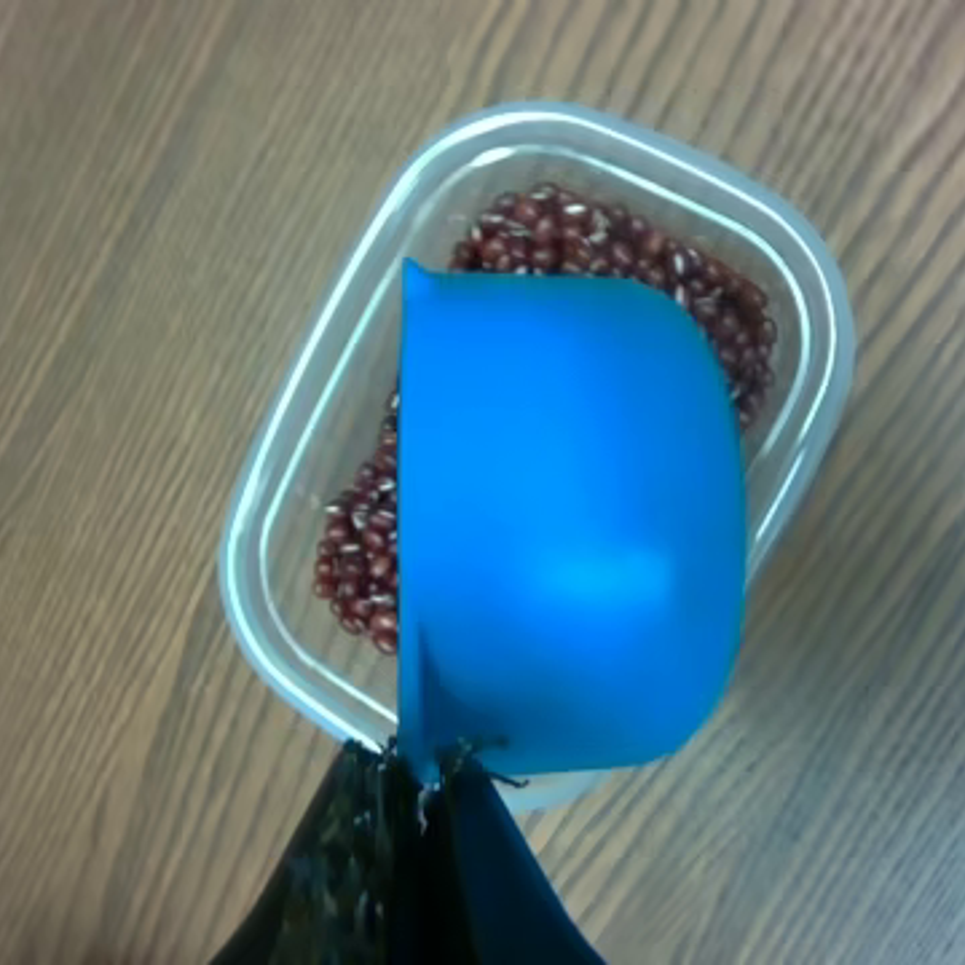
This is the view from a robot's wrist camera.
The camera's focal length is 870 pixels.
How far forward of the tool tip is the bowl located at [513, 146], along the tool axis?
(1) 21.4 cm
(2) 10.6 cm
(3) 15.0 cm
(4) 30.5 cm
(3) 15.0 cm

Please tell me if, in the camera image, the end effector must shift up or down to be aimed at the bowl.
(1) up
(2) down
(1) up

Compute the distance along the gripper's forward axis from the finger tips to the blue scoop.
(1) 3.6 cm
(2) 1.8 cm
(2) 1.8 cm

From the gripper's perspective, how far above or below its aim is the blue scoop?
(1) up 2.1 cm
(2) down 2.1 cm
(1) up 2.1 cm

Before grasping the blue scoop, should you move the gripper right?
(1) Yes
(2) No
(1) Yes

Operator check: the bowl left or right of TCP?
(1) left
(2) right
(2) right

